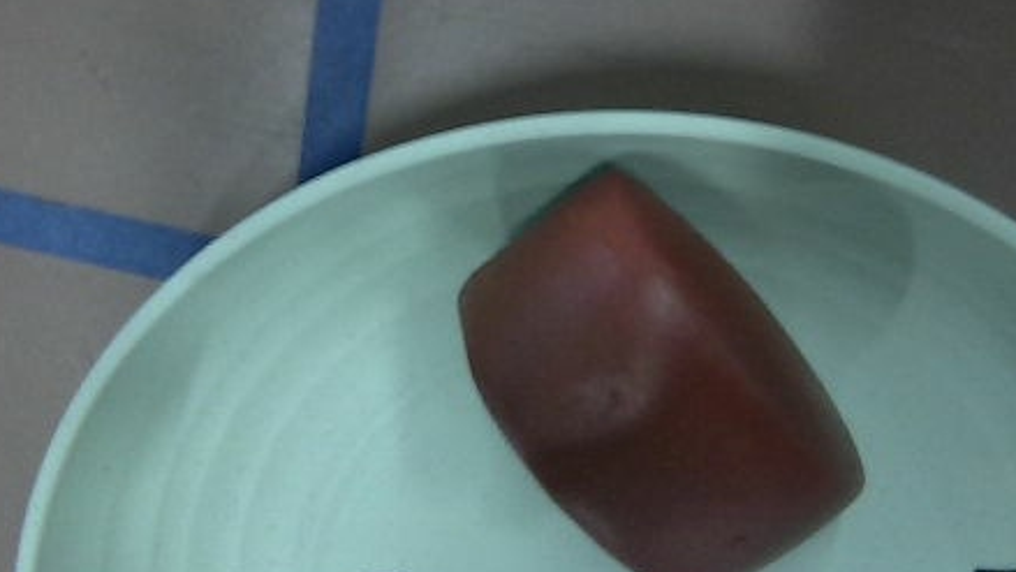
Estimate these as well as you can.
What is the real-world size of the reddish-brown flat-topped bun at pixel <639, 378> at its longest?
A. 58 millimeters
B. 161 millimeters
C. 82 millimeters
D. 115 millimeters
A. 58 millimeters
